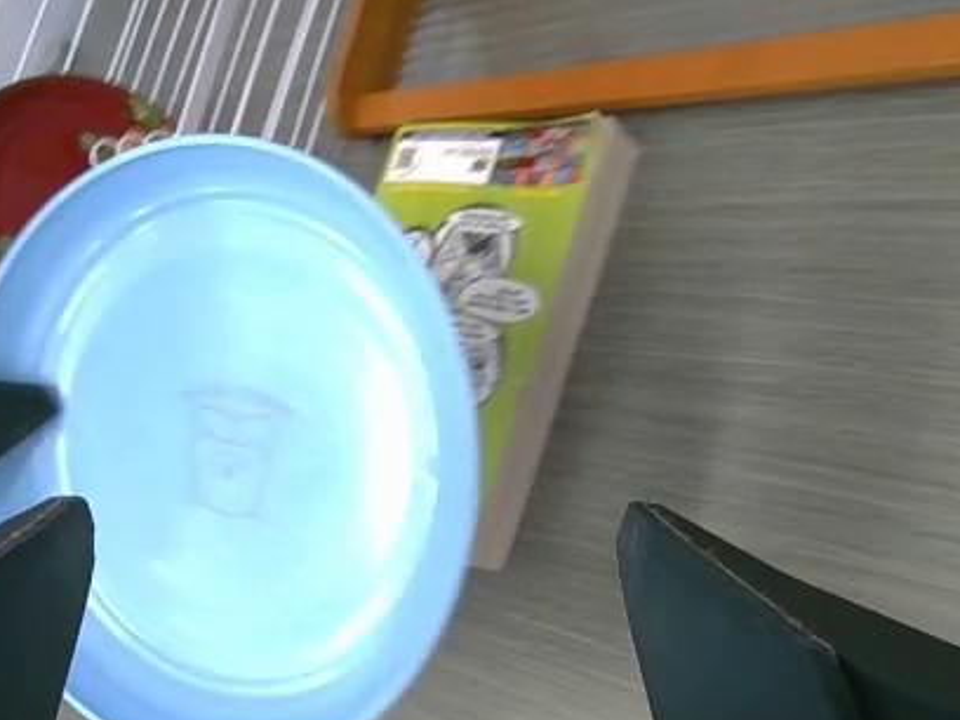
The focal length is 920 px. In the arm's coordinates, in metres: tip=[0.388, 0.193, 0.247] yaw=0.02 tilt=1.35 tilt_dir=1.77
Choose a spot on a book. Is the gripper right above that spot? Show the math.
Book: pixel (509, 208)
Going straight down, the gripper lands at: (786, 669)
Error right in the picture ≈ -0.075 m
Error up in the picture ≈ 0.202 m
Picture right, in the arm's axes = (cos(yaw), sin(yaw)) = (cos(0.02), sin(0.02)) = (1.000, 0.020)
Picture up, in the arm's axes = (-sin(yaw), cos(yaw)) = (-0.020, 1.000)
Move = error right × picture right + error up × picture up = -0.075 × (1.000, 0.020) + 0.202 × (-0.020, 1.000) = (-0.079, 0.201) m
Goal = tip + move = (0.388, 0.193) + (-0.079, 0.201) = (0.309, 0.394) m
Length of the move = √((-0.079)² + 0.201²) = 0.216 m
Lined up (within 0.02 m)? 0.216 ≥ 0.02, so no
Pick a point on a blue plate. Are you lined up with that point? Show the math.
Blue plate: pixel (236, 325)
Going straight down, the gripper lands at: (786, 669)
Error right in the picture ≈ -0.111 m
Error up in the picture ≈ 0.104 m
Picture right, in the arm's axes = (cos(yaw), sin(yaw)) = (cos(0.02), sin(0.02)) = (1.000, 0.020)
Picture up, in the arm's axes = (-sin(yaw), cos(yaw)) = (-0.020, 1.000)
Move = error right × picture right + error up × picture up = -0.111 × (1.000, 0.020) + 0.104 × (-0.020, 1.000) = (-0.113, 0.102) m
Goal = tip + move = (0.388, 0.193) + (-0.113, 0.102) = (0.275, 0.295) m
Length of the move = √((-0.113)² + 0.102²) = 0.152 m
Lined up (within 0.02 m)? 0.152 ≥ 0.02, so no
